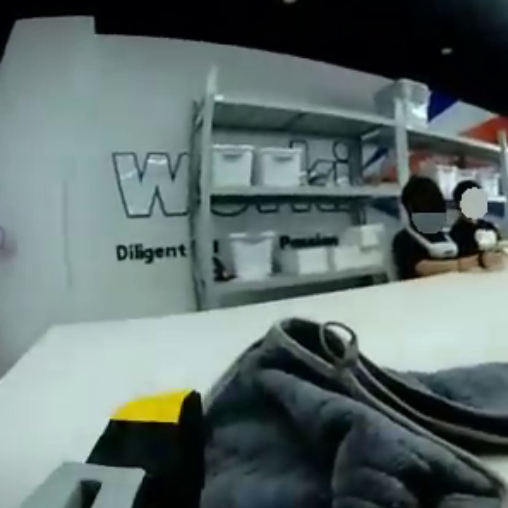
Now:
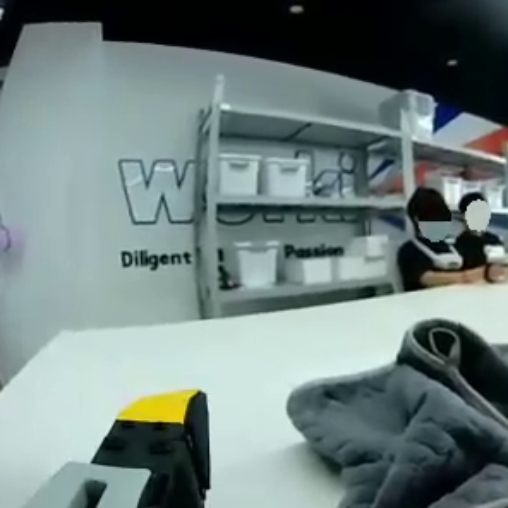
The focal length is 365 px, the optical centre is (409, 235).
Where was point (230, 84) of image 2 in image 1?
[223, 75]
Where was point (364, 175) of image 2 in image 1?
[359, 165]
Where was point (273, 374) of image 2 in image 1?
hidden
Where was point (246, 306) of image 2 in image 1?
[240, 297]
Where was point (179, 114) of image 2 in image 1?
[172, 106]
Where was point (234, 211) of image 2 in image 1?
[228, 203]
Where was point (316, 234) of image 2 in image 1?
[311, 223]
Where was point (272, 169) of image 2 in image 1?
[265, 159]
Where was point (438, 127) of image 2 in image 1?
[433, 116]
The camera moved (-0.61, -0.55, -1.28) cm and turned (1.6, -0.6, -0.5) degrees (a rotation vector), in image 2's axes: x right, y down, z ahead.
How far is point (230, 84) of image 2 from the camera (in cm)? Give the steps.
In image 1: (223, 75)
Lens distortion: too large to triangulate
Estimated depth ≈ 245.0 cm
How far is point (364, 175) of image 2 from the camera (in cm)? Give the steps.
In image 1: (359, 165)
Lens distortion: small
Corrected for the turn = (359, 165) rotated by (-1.6, 0.6, 0.5) degrees = (364, 175)
Disparity in x = 364 - 364 = 0 px, too small to triangulate
Estimated depth ≈ 327.5 cm
